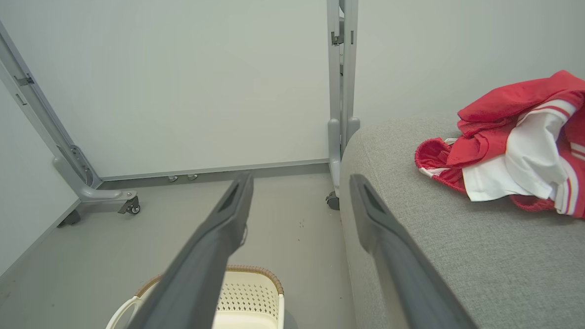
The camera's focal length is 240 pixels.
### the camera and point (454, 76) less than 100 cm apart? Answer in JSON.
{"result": true}

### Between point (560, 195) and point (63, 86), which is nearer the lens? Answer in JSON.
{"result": "point (560, 195)"}

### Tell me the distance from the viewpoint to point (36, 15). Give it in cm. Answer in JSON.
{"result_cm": 63.7}

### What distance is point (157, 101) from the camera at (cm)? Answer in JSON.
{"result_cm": 78.7}

